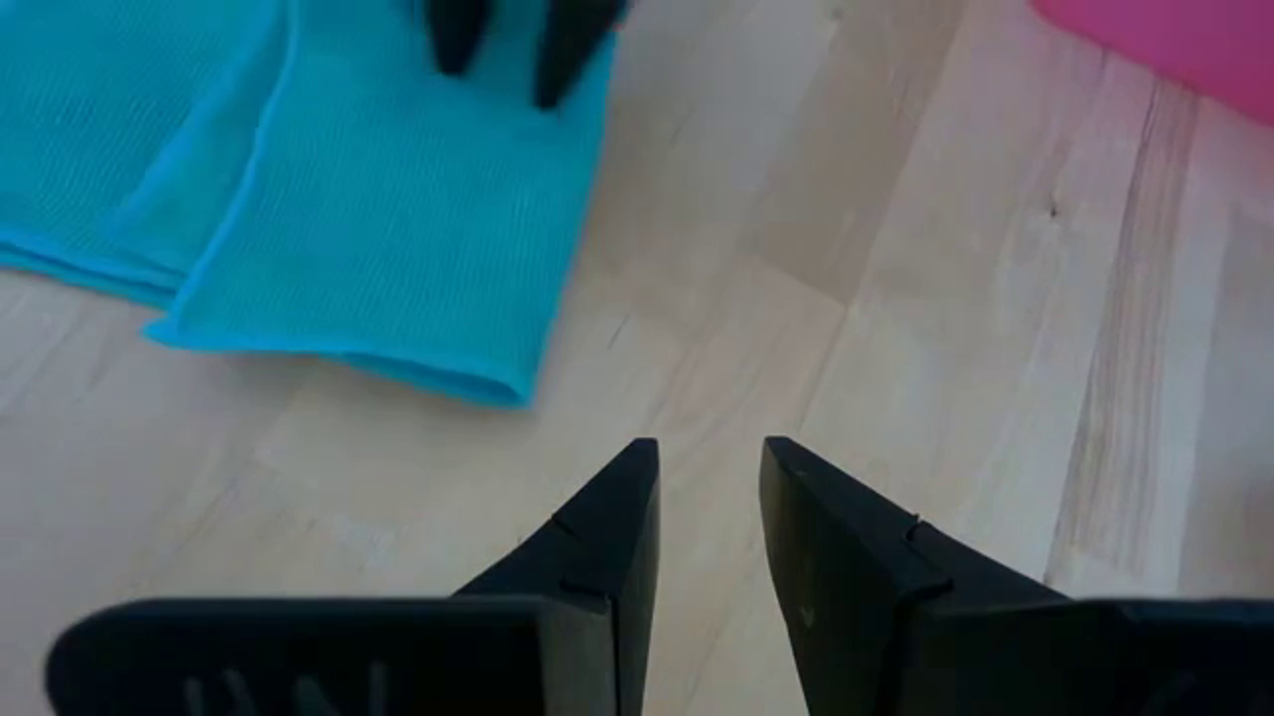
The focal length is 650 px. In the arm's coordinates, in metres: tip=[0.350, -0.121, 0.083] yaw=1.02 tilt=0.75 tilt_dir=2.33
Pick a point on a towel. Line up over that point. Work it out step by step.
Towel: at (339, 205)
Going straight down, the gripper lands at: (609, 535)
Gap right in the image ≈ -0.088 m
Gap up in the image ≈ 0.098 m
Image right, in the arm's axes = (cos(yaw), sin(yaw)) = (cos(1.02), sin(1.02)) = (0.523, 0.852)
Image up, in the arm's axes = (-sin(yaw), cos(yaw)) = (-0.852, 0.523)
Move = gap right · image right + gap up · image up = -0.088 · (0.523, 0.852) + 0.098 · (-0.852, 0.523) = (-0.130, -0.024) m
Goal = tip + move = (0.350, -0.121) + (-0.130, -0.024) = (0.220, -0.145) m
Length of the move = √((-0.130)² + (-0.024)²) = 0.132 m
Lined up already (within 0.02 m)? 0.132 ≥ 0.02, so no
